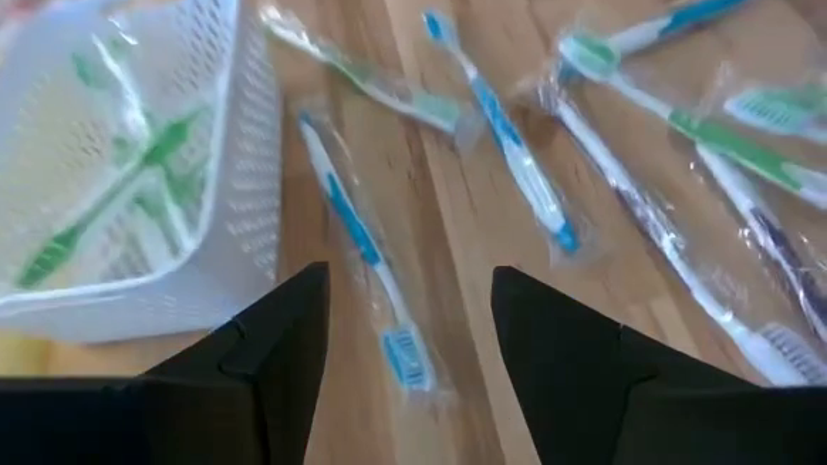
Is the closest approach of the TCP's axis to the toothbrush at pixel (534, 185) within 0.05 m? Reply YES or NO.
NO
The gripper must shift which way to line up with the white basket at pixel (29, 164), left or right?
It's left for the white basket.
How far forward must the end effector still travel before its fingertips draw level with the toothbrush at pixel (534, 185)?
Close to 0.130 m.
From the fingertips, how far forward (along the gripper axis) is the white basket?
It's 0.158 m.
